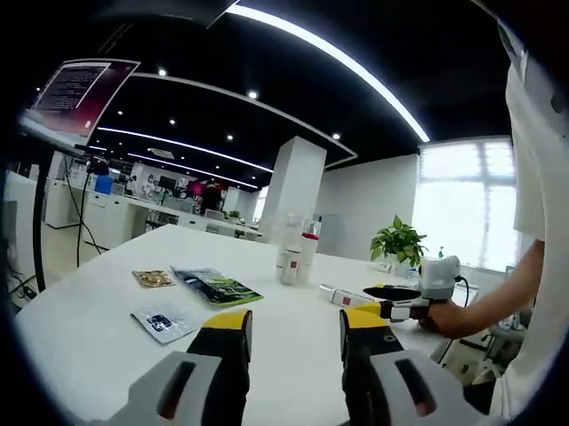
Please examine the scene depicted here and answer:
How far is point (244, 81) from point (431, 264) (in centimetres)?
291.3

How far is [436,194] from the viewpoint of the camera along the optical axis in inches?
78.67

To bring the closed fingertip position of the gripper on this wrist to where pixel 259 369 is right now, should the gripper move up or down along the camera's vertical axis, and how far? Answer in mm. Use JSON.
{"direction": "down", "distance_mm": 74}

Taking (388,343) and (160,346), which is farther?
(160,346)

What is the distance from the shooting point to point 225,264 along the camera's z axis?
0.449 m

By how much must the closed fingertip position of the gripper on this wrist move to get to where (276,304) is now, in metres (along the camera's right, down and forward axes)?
(-0.023, 0.080, 0.162)

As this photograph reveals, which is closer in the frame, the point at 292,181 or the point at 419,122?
the point at 419,122

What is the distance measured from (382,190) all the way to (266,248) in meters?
2.537

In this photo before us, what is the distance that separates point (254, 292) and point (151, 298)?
0.595 ft

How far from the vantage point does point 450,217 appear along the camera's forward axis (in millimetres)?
1779

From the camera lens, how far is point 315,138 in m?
3.257

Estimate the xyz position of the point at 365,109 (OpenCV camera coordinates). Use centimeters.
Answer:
(102.6, -162.1, 213.9)

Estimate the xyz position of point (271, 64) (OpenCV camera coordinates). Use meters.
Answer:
(-0.264, -1.992, 1.685)

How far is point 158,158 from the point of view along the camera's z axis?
4760mm

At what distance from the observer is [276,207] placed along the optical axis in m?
2.972

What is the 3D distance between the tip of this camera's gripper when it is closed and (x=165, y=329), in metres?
0.130

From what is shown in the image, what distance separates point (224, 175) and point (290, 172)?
3.284 metres

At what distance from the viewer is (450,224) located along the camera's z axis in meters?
1.765

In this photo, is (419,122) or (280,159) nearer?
(419,122)

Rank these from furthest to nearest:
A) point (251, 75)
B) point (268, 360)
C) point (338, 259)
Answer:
point (251, 75) → point (338, 259) → point (268, 360)

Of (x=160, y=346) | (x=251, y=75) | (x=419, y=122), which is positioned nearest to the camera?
(x=160, y=346)

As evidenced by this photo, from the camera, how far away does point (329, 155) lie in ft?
12.214

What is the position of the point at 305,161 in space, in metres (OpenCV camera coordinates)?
(0.216, -1.085, 3.123)

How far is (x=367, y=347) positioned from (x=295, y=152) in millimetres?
3251

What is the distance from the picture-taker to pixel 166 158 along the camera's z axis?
4.890 meters

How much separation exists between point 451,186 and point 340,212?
2.140 metres

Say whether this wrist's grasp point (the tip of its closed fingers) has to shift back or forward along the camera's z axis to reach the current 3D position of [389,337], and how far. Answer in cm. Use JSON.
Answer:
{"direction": "back", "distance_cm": 5.5}
